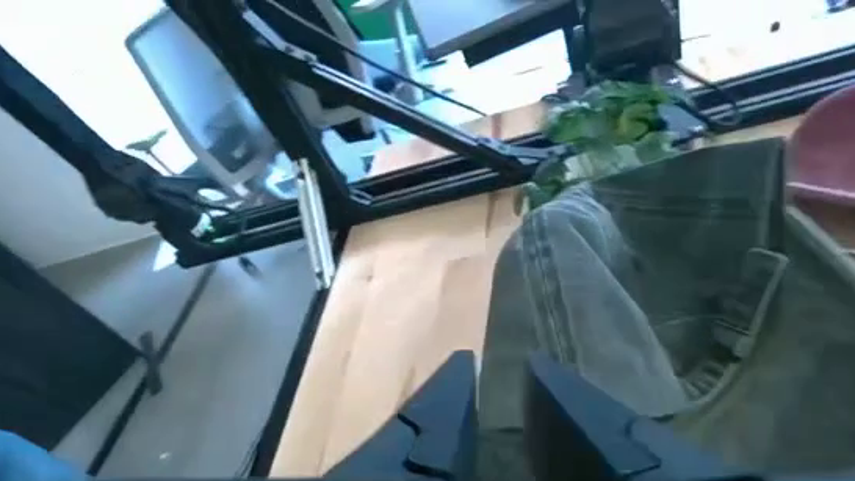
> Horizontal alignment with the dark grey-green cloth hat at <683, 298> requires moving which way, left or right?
right
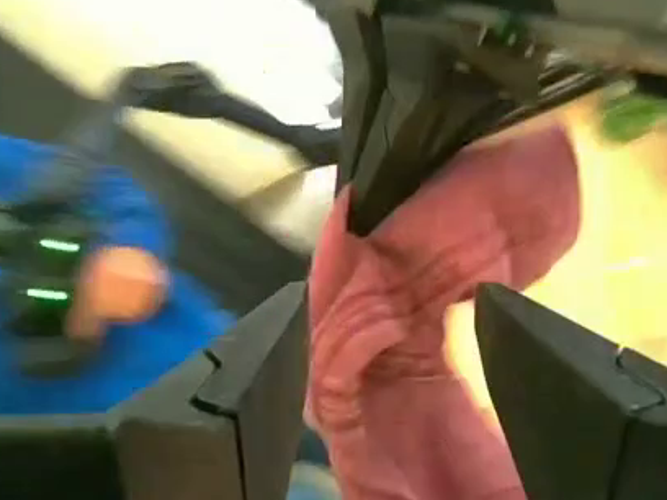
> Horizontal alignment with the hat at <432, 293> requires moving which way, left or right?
right
